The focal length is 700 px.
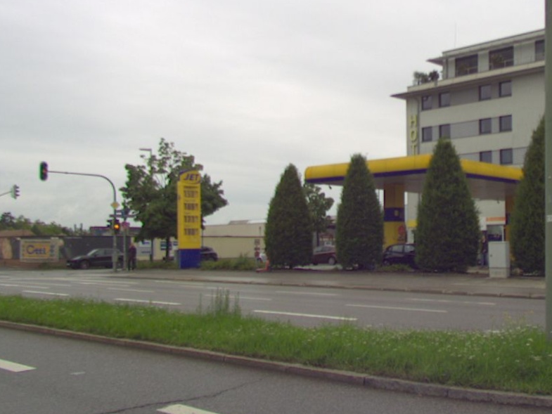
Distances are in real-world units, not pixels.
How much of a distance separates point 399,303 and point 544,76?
47.5 ft

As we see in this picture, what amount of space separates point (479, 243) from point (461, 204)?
1.78m

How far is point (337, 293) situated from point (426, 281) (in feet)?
15.3

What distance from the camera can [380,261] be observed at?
33090 mm

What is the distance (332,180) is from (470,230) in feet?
33.3

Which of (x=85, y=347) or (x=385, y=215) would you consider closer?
(x=85, y=347)

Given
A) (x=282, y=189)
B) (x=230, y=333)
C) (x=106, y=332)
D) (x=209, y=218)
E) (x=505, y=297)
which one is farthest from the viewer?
(x=209, y=218)

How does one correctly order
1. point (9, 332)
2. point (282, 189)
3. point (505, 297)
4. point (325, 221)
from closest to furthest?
point (9, 332)
point (505, 297)
point (282, 189)
point (325, 221)

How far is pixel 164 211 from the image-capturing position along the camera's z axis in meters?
45.9

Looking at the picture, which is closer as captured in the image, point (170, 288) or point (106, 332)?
point (106, 332)

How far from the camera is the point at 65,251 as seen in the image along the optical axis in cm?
5961

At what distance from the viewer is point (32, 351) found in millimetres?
10504

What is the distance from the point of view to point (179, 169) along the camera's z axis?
4840cm

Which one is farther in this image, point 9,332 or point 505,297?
point 505,297

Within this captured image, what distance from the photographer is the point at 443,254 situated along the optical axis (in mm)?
28761

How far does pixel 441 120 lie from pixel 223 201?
2314 cm

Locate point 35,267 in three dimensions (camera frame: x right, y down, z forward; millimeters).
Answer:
(-18811, 4707, 58485)

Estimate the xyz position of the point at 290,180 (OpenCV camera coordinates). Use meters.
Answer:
(0.87, -1.31, 37.27)

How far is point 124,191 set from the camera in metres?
47.3

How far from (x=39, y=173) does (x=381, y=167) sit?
19.4m

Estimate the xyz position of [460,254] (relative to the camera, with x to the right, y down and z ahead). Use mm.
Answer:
(7769, 1910, 28641)

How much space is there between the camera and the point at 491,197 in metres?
43.2

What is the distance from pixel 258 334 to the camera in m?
8.41
